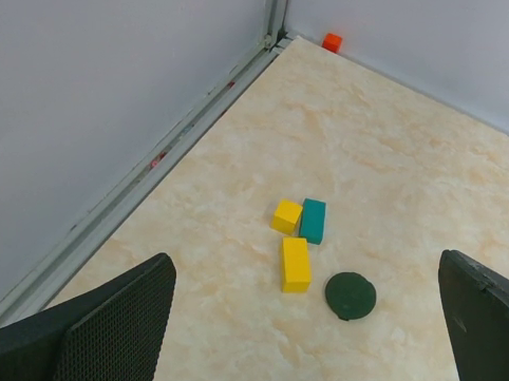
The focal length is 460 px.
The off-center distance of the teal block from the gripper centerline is 0.7cm right.
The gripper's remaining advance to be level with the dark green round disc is 14.9cm.
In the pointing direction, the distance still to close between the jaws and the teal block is 24.5cm.
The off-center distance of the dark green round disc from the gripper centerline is 4.4cm right.
